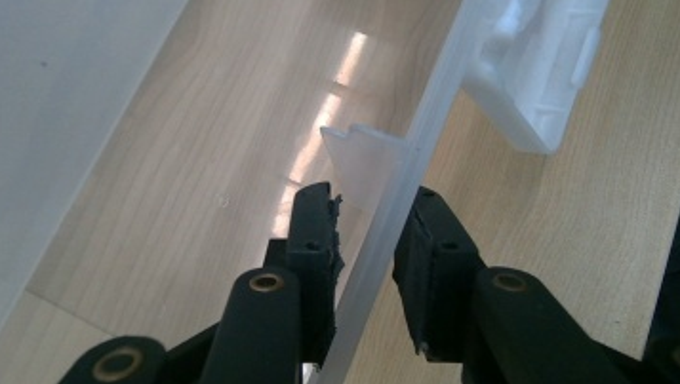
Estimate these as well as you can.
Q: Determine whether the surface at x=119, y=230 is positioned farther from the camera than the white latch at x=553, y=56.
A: yes
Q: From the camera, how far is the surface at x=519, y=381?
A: 5.6 centimeters from the camera.
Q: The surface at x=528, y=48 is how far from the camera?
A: 12.1 centimeters from the camera.
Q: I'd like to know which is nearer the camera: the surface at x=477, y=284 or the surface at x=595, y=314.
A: The surface at x=477, y=284 is closer to the camera.
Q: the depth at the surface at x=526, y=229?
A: It's roughly 17.4 centimeters from the lens.
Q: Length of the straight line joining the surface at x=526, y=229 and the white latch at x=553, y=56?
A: Roughly 7.4 centimeters in a straight line.
